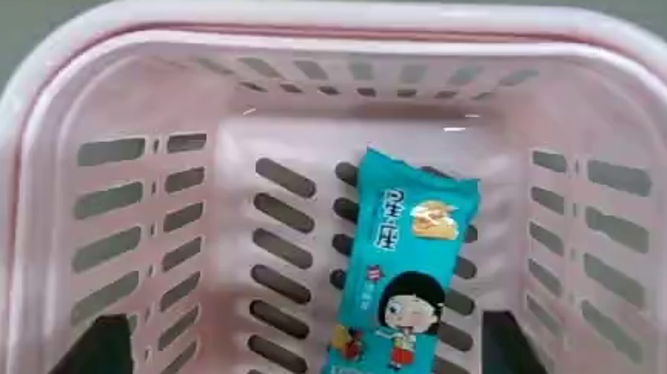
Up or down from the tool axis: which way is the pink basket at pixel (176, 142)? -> To aim directly at the pink basket at pixel (176, 142), the end effector must shift, in its own frame, up.
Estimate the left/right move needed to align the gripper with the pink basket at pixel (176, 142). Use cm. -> Roughly 6.3 cm to the left for the pink basket at pixel (176, 142).
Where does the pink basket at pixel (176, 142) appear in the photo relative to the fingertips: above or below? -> In the photo, the pink basket at pixel (176, 142) is above the fingertips.
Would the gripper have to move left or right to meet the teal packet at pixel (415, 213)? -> Right, judging by the image.
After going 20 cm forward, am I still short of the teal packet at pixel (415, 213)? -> No
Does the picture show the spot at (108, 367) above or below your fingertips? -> The spot at (108, 367) appears below the fingertips in the picture.
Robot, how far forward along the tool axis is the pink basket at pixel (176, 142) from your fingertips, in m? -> Close to 0.102 m.
